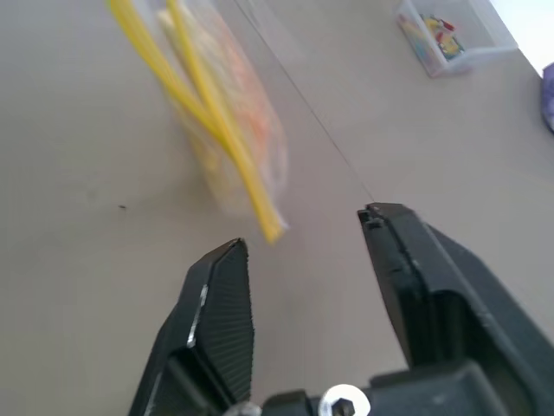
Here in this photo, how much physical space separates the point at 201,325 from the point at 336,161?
0.792ft

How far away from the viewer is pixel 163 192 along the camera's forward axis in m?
0.204

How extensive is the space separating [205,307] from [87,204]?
143mm

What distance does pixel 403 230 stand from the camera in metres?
0.072

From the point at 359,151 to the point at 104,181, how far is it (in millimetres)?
213

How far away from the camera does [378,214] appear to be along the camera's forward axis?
8.1 centimetres

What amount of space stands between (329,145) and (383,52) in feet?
0.567

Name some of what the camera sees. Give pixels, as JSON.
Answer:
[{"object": "strip", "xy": [270, 227]}]

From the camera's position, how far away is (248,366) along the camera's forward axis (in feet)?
0.270

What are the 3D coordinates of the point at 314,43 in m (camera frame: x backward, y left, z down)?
(-0.329, -0.040, -0.158)

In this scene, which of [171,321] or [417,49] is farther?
[417,49]

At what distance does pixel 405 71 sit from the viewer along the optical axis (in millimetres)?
399

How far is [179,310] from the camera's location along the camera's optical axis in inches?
2.77

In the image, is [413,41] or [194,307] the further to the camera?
[413,41]

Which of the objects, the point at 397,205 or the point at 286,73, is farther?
the point at 286,73

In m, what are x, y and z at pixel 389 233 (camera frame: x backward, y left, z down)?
(-0.075, -0.025, 0.006)

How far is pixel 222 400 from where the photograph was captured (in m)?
0.068

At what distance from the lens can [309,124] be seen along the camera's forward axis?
28.9 cm
